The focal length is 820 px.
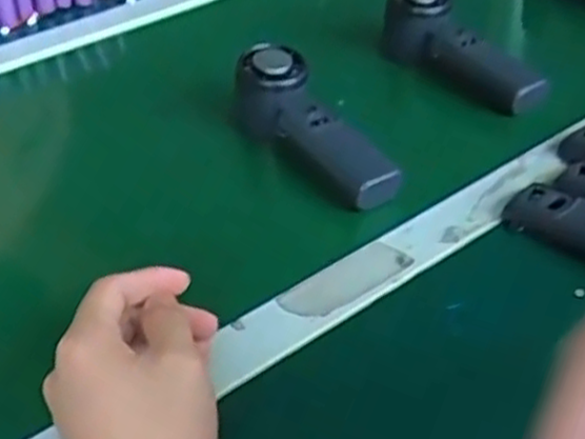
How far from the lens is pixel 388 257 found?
51.8 centimetres

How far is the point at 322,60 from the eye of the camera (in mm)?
763

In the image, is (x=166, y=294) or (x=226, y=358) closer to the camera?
(x=166, y=294)

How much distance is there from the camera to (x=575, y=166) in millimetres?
577

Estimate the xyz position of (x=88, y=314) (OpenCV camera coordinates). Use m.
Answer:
(-0.092, 0.043, 0.371)

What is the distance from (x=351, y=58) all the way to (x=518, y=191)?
25.3cm

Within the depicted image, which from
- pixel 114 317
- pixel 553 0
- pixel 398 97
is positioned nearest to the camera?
pixel 114 317

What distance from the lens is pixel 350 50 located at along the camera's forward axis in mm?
757

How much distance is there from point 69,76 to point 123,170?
0.157 m

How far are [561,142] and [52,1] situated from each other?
1.643 feet

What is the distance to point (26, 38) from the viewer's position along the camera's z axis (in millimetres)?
802

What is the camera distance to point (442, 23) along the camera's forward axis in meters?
0.681

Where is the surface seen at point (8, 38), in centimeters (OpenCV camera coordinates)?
(-27.6, -17.6, 79.7)

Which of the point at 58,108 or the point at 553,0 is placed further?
the point at 58,108

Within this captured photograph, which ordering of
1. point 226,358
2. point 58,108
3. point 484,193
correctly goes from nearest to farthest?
1. point 226,358
2. point 484,193
3. point 58,108

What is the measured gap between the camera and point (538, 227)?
1.733ft

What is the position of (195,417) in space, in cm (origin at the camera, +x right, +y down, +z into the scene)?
(-4.2, 8.5, 35.3)

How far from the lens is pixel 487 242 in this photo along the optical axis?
0.524 metres

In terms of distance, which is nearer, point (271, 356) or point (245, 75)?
point (271, 356)

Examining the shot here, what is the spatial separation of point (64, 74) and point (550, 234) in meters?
0.552

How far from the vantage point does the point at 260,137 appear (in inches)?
24.08

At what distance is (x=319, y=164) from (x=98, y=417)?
0.959 feet

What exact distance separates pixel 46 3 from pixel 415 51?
1.203 ft
